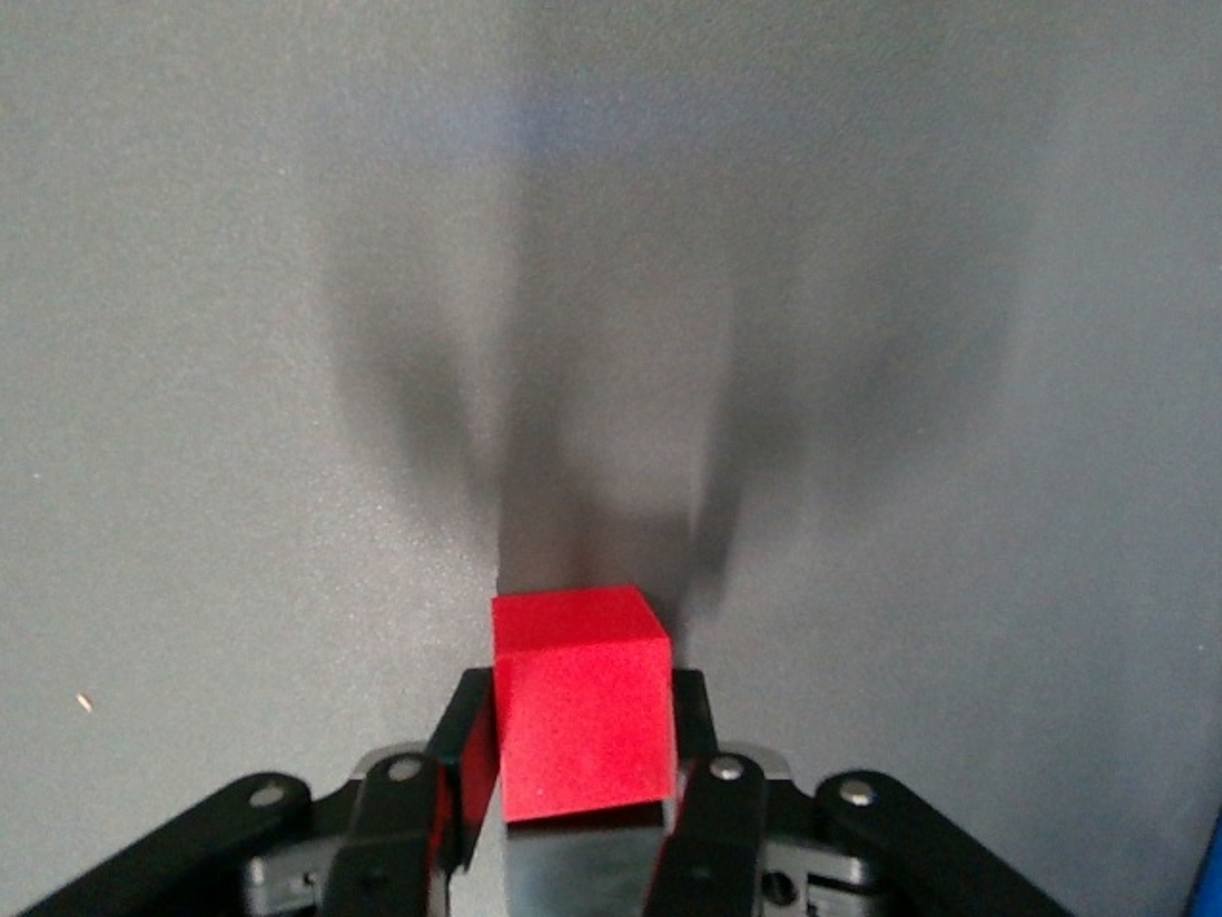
Would the red cube at column 583, row 654 go between two walls 20 millimeters apart?
Answer: No.
